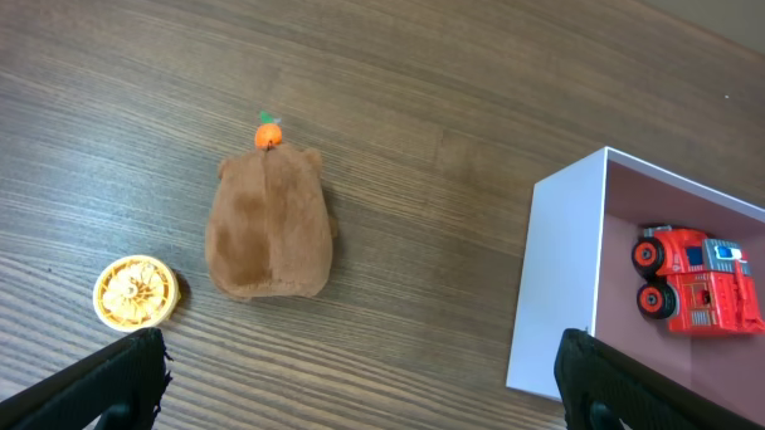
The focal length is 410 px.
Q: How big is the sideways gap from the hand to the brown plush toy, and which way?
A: left: 5.8 centimeters
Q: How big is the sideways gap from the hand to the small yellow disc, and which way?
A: left: 15.1 centimeters
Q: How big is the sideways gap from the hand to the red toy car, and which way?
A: right: 28.4 centimeters
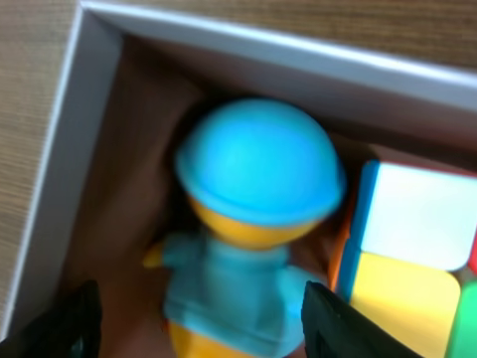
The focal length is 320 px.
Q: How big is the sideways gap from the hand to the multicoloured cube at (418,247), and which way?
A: right: 5.7 centimeters
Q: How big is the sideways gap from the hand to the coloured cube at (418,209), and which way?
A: right: 5.8 centimeters
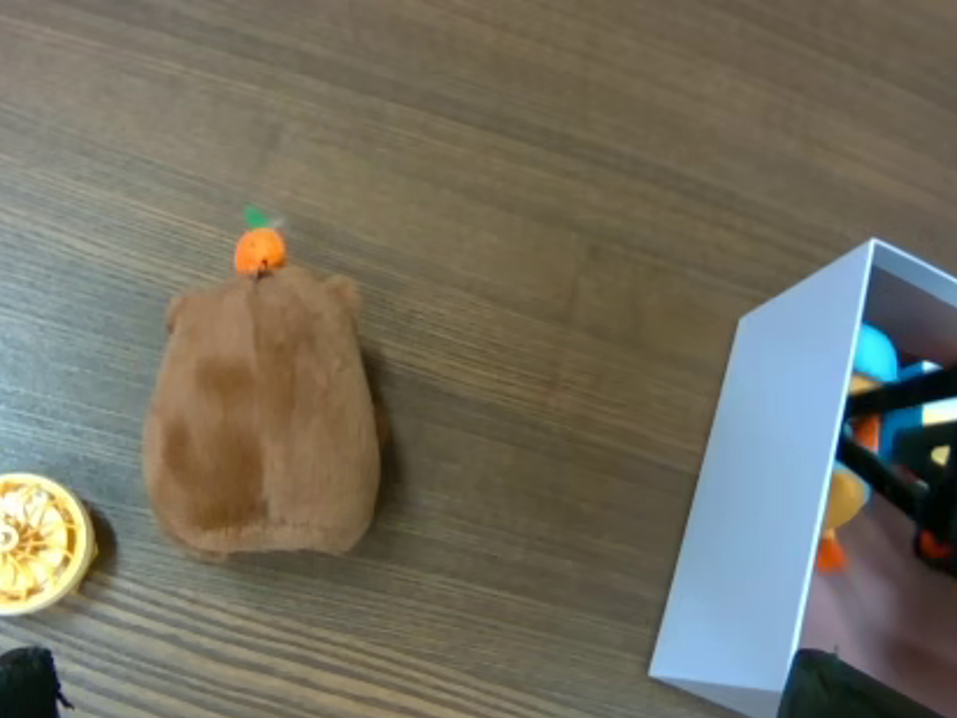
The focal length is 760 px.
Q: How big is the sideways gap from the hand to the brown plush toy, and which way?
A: left: 5.3 centimeters
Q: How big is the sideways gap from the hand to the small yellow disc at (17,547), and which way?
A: left: 14.7 centimeters
